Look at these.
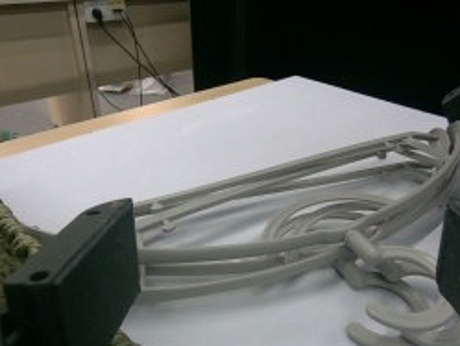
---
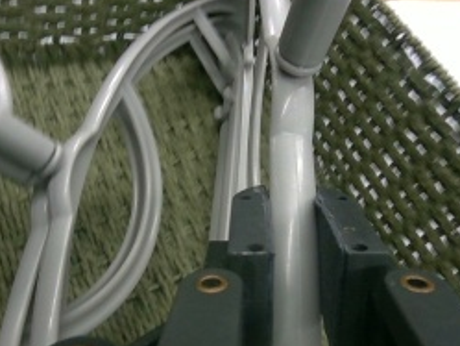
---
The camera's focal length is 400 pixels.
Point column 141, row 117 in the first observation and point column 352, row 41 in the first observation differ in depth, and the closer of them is point column 141, row 117 in the first observation.
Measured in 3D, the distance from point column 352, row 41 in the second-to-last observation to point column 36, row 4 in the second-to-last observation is 111.2 centimeters.
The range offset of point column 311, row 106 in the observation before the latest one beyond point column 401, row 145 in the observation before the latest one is 21.3 centimeters.
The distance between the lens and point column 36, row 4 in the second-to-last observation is 149.4 centimeters.
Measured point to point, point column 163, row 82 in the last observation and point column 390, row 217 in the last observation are 18.1 centimeters apart.
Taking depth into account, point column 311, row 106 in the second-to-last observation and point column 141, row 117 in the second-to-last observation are 25.4 centimeters apart.
